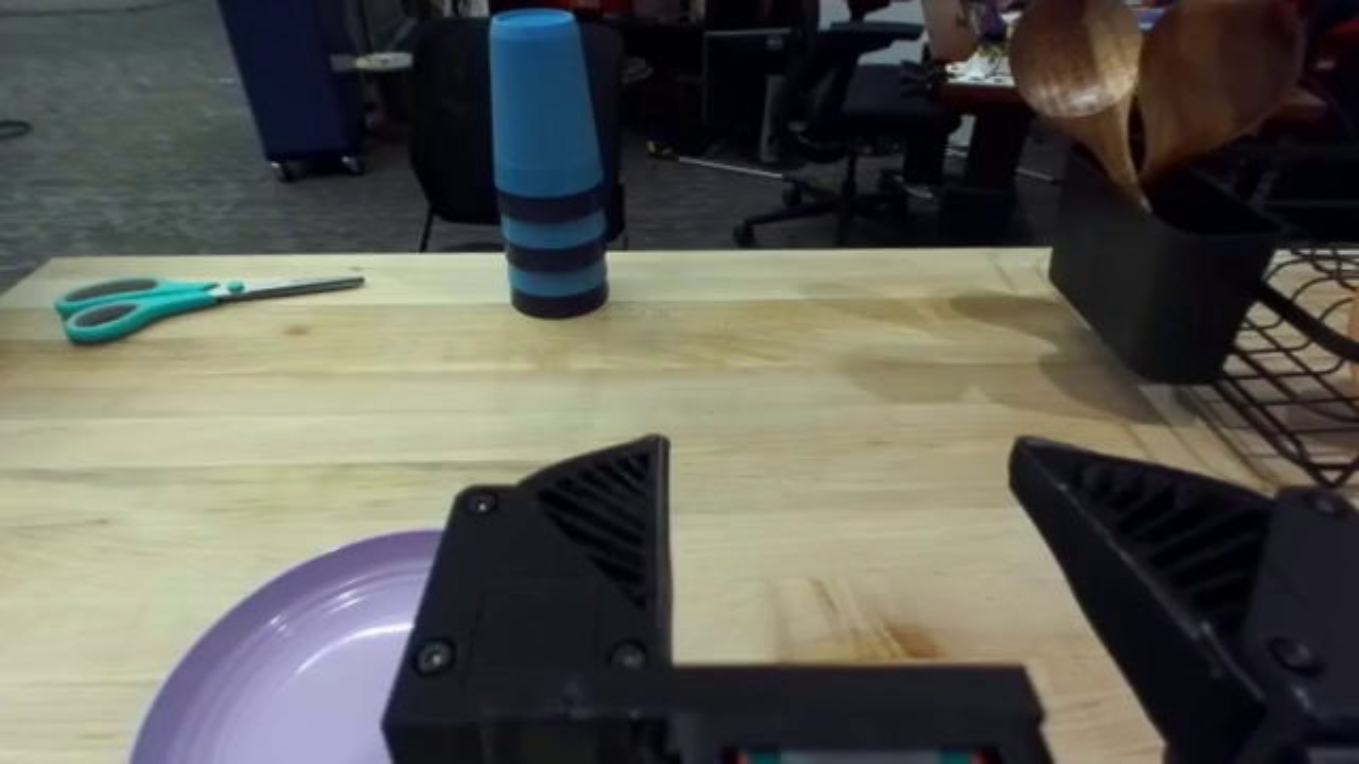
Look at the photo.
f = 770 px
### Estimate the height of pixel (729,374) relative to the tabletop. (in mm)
approximately 0 mm

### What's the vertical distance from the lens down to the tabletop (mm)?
approximately 300 mm

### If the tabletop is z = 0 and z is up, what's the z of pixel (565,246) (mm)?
approximately 56 mm

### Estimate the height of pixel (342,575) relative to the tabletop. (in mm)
approximately 17 mm

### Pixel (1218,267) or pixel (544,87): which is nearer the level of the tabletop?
pixel (1218,267)

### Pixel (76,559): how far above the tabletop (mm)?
approximately 0 mm

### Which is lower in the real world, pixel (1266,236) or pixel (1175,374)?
pixel (1175,374)

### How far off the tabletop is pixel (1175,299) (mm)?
approximately 90 mm

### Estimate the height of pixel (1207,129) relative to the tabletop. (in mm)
approximately 178 mm

